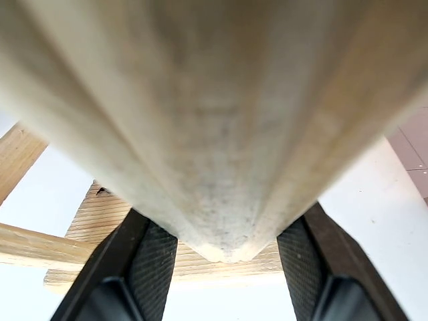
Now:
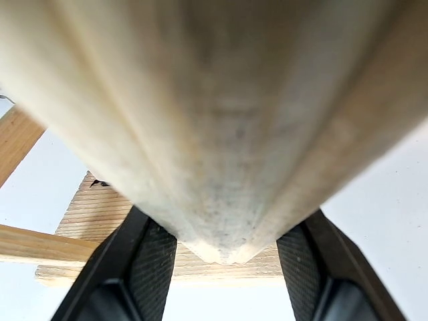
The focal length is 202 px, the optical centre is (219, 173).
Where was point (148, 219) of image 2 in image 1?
on the gripper
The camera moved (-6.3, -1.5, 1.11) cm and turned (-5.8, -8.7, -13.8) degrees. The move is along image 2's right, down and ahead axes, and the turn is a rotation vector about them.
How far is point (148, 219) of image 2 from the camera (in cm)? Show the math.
Match in image 1: it moves with the camera, so can't triangulate
Estimated depth: about 6.5 cm
